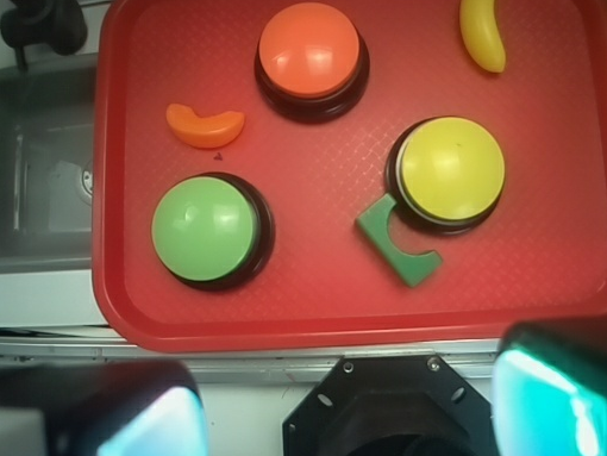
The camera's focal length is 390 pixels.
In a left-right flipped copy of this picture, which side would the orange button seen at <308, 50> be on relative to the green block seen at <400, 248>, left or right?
Right.

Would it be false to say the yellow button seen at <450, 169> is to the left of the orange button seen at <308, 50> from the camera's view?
Yes.

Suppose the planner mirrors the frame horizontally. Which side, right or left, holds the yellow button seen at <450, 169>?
Left.

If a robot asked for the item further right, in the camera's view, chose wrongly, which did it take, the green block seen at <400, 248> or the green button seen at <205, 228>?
The green button.

